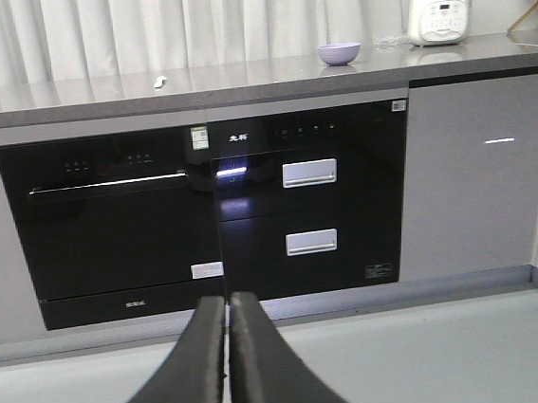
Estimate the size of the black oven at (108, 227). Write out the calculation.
Actual span: about 56.6 cm
Endpoints: (20, 238), (214, 214)
Apparent span = sqrt((214 - 20)^2 + (238 - 214)^2) = 195 px
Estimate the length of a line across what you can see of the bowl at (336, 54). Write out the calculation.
Actual span: about 11.5 cm
Endpoints: (319, 54), (358, 54)
Apparent span = 358 - 319 = 39 px
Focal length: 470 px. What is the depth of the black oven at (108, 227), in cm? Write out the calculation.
Distance from the camera = focal length * actual span / apparent span = 470 * 56.6 / 195 = 136.4 cm
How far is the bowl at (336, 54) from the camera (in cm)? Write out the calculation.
Distance from the camera = focal length * actual span / apparent span = 470 * 11.5 / 39 = 138.6 cm
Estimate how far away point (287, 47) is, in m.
1.875
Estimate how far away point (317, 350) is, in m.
1.474
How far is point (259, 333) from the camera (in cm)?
9.6
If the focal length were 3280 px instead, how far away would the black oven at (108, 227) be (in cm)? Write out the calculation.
Distance from the camera = focal length * actual span / apparent span = 3280 * 56.6 / 195 = 952.0 cm
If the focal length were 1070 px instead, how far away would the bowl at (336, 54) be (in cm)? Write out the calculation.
Distance from the camera = focal length * actual span / apparent span = 1070 * 11.5 / 39 = 315.5 cm
